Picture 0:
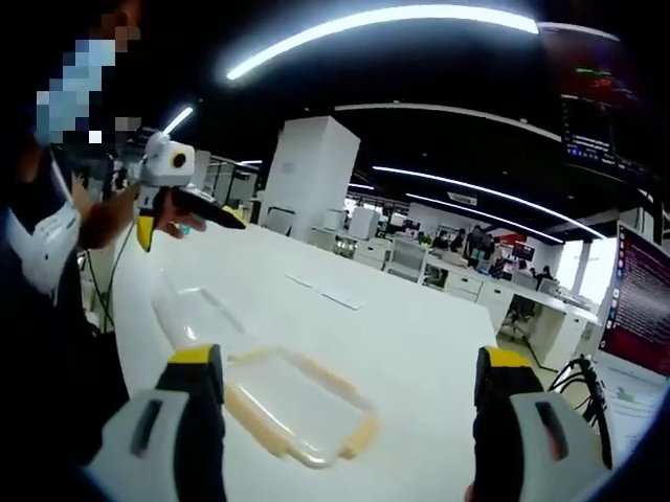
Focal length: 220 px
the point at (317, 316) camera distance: 20.7 in
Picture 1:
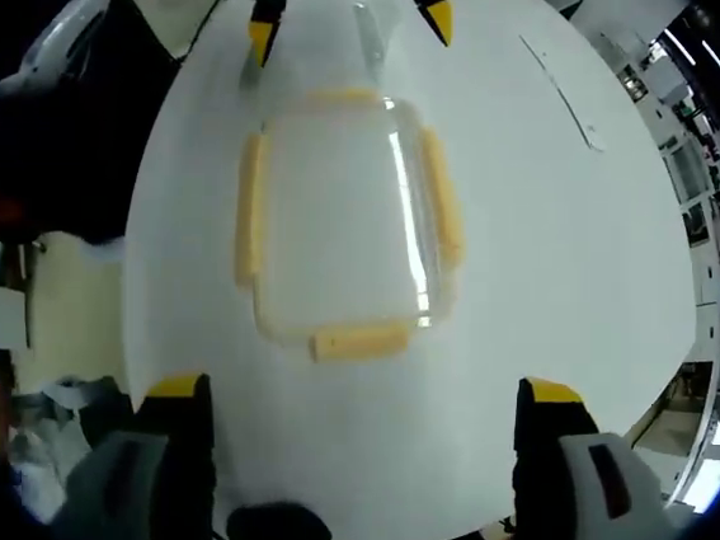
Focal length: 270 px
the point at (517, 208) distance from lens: 8.5 in
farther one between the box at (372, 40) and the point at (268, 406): the box at (372, 40)
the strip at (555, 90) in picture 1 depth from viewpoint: 10.9 in
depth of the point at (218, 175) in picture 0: 205.3 in
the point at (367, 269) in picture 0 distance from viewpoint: 47.2 in
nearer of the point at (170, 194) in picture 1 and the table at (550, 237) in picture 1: the point at (170, 194) in picture 1
